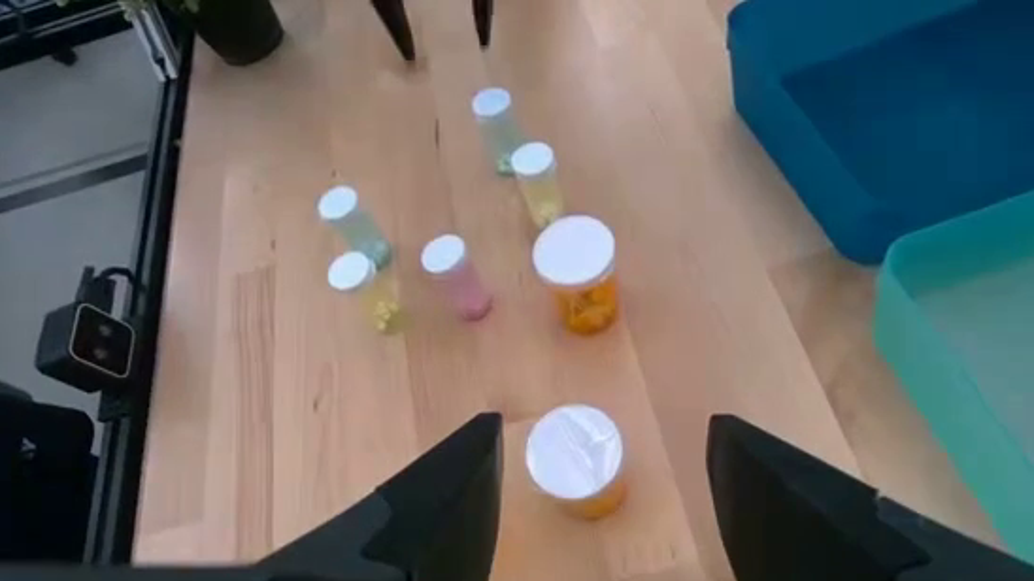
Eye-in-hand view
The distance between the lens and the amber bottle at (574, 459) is 28 cm.
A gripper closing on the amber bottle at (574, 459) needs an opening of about 5 cm.
